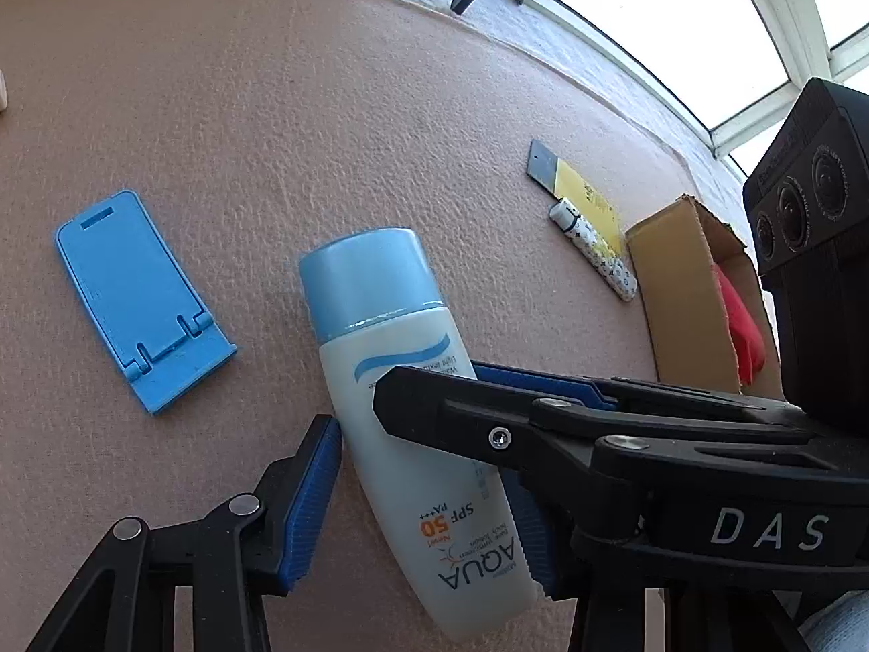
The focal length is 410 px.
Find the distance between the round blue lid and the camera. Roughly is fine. approximately 12 centimetres
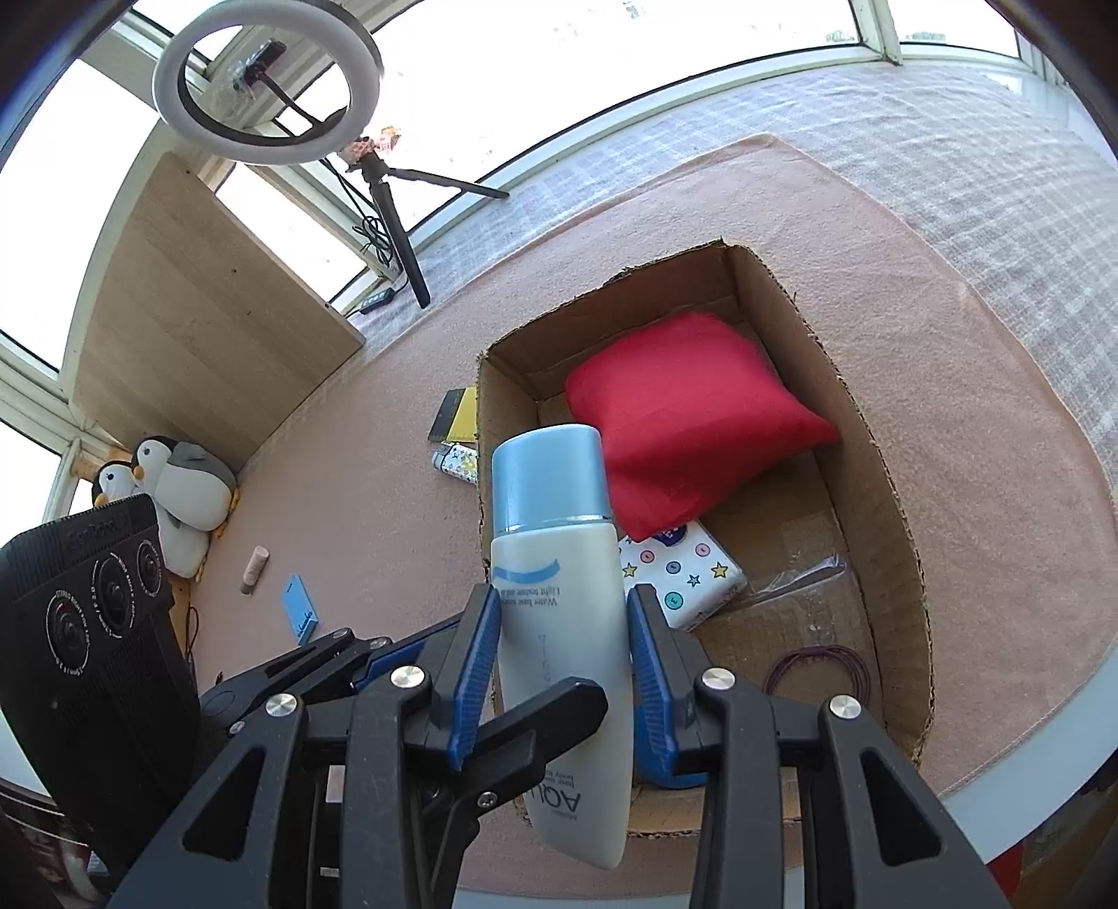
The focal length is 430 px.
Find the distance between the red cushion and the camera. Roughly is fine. approximately 17 centimetres
